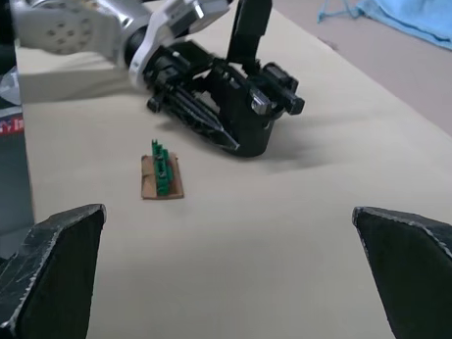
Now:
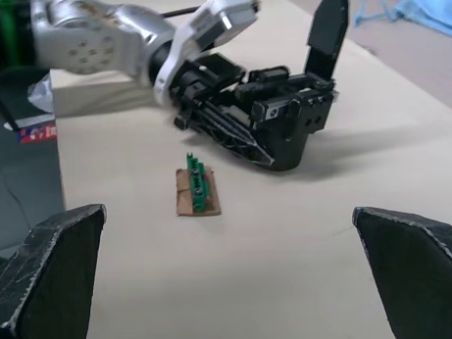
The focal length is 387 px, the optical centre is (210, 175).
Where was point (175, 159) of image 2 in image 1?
[141, 146]
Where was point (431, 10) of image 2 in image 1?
[389, 8]
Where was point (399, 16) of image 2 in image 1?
[360, 13]
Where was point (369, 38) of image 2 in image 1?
[330, 34]
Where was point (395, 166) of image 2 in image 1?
[349, 152]
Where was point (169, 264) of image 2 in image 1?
[133, 243]
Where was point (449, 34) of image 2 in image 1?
[405, 32]
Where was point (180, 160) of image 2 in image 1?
[146, 147]
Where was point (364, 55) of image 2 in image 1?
[325, 49]
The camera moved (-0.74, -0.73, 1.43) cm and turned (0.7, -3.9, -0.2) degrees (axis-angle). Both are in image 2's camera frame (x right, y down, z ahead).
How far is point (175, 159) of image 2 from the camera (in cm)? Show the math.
Same point in image 1: (141, 146)
Lens distortion: small
Without the rotation = (141, 146) rotated by (-0.7, 3.9, 0.2) degrees = (168, 151)
Shift in y = 151 − 159 = -8 px, too small to triangulate
Depth ≈ 30.8 cm
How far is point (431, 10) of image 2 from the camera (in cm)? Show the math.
Same point in image 1: (389, 8)
Lens distortion: small
Without the rotation = (389, 8) rotated by (-0.7, 3.9, 0.2) degrees = (422, 9)
Shift in x = 422 − 431 = -9 px, too small to triangulate
Depth ≈ 58.9 cm
